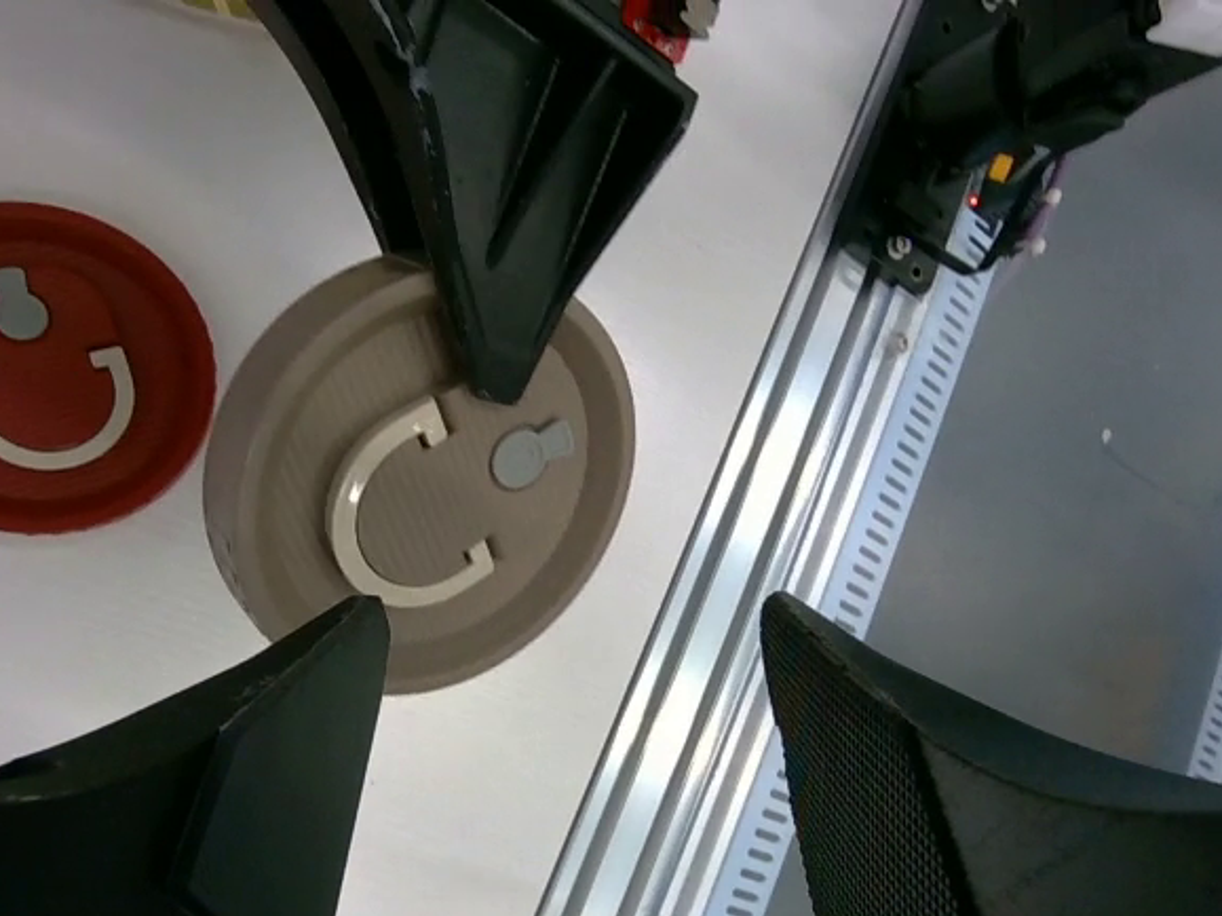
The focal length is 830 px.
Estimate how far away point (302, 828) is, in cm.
10.6
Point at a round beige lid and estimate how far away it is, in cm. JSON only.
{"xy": [361, 475], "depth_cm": 18.5}
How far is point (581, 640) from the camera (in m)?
0.396
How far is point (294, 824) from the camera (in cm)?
10.3
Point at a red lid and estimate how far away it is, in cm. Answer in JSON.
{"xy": [47, 385], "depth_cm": 28.6}
